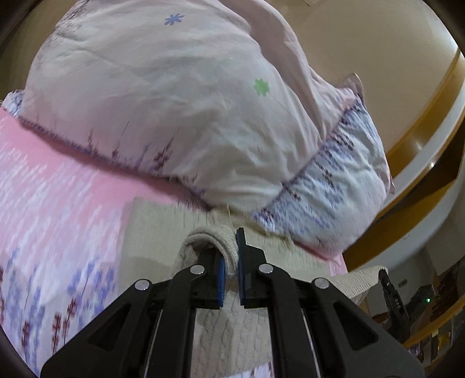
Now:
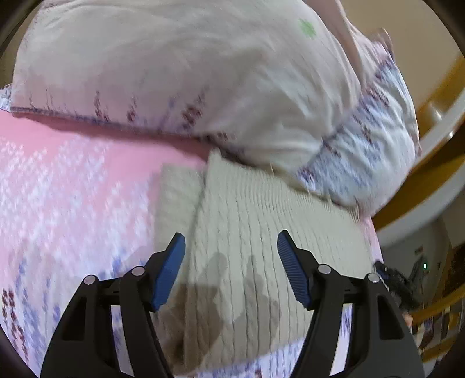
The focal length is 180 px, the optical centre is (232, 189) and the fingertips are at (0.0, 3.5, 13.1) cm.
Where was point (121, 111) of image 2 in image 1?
[108, 149]
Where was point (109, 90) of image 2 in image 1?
[100, 131]
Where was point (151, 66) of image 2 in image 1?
[131, 118]
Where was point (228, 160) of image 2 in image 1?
[189, 199]
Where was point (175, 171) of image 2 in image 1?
[144, 203]
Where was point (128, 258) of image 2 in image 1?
[99, 264]
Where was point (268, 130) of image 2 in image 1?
[222, 177]
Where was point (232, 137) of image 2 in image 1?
[192, 180]
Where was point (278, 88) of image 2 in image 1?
[229, 142]
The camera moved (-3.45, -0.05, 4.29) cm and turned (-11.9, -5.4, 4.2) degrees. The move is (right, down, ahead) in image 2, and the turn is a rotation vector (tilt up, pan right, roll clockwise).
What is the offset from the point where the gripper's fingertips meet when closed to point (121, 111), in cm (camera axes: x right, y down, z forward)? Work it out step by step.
Match in image 1: (108, 149)
Lens distortion: too large to triangulate
Depth: about 14.7 cm
Right of the camera: about -11.4 cm
Down from the camera: about -8.1 cm
Offset = (right, down, depth) - fingertips = (-11.4, -8.1, 14.7) - (0.0, 3.5, 13.1) = (-11.4, -11.6, 1.6) cm
Between the fingers? no
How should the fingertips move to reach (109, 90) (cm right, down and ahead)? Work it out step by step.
Match in image 1: (100, 131)
Lens distortion: too large to triangulate
Depth: about 11.9 cm
Right of the camera: about -11.4 cm
Down from the camera: about -9.1 cm
Offset = (right, down, depth) - fingertips = (-11.4, -9.1, 11.9) - (0.0, 3.5, 13.1) = (-11.4, -12.6, -1.2) cm
Between the fingers? no
